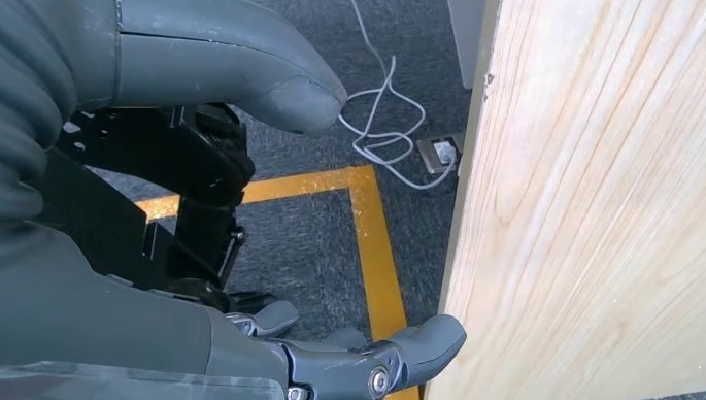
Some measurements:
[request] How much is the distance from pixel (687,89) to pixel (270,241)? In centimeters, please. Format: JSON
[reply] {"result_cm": 91.8}
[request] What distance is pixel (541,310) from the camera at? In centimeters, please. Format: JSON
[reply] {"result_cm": 43.1}
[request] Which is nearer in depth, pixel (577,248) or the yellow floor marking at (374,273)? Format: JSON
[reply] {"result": "pixel (577,248)"}
